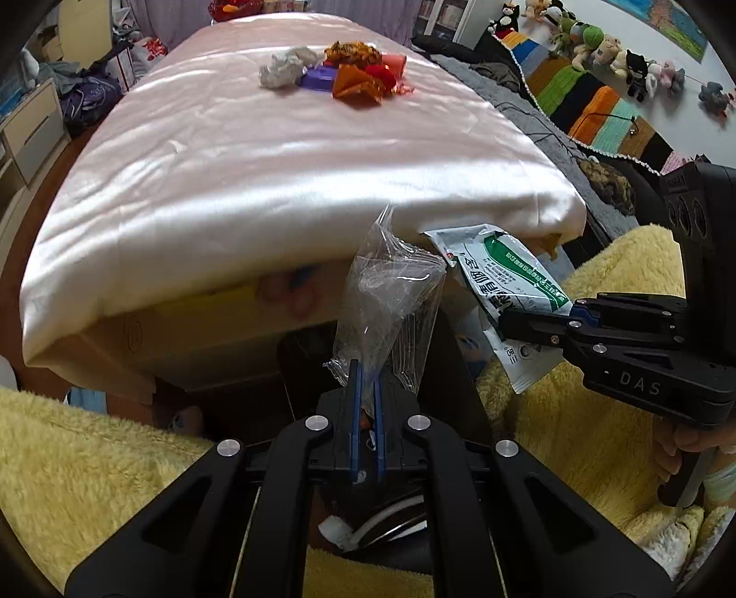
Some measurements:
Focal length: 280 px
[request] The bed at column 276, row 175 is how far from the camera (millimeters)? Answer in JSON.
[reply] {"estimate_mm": 154}
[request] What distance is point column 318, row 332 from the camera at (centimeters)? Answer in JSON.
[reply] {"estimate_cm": 28.5}
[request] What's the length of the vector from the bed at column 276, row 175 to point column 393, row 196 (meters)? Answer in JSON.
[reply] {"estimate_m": 0.073}
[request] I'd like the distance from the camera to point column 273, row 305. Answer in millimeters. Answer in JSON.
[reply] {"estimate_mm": 283}
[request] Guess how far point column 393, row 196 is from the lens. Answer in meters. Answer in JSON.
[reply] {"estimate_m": 0.166}
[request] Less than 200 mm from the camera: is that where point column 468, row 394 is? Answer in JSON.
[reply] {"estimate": false}
